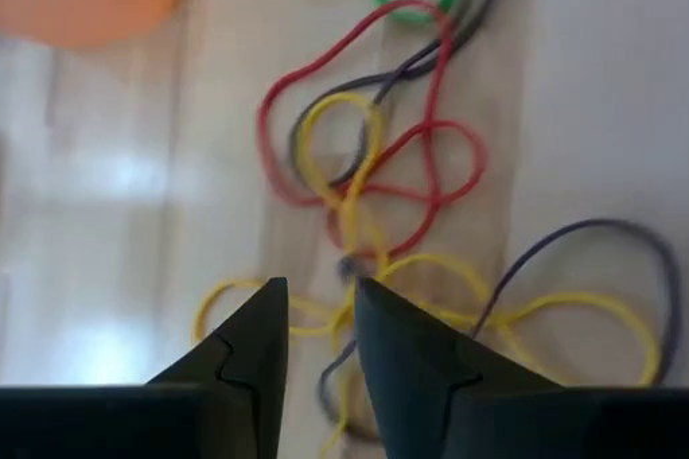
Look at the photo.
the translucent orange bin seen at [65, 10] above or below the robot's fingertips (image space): above
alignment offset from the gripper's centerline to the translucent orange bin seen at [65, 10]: left by 4 inches / up by 3 inches
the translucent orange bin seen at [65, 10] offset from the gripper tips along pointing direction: 5 inches
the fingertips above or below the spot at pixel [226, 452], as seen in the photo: above
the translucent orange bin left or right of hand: left
